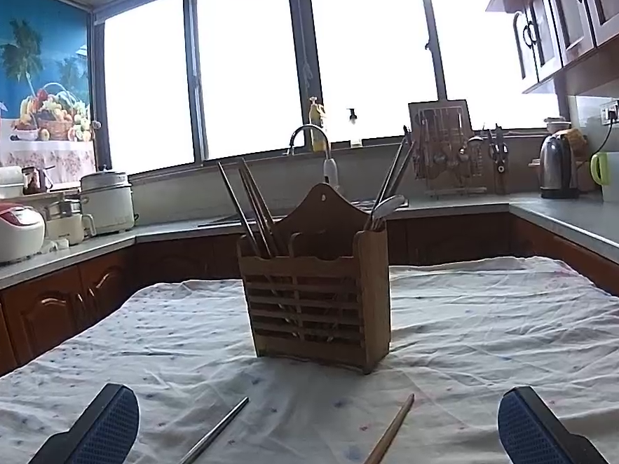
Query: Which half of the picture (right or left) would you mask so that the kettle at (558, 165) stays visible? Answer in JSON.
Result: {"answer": "left"}
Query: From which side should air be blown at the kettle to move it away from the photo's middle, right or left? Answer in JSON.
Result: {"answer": "left"}
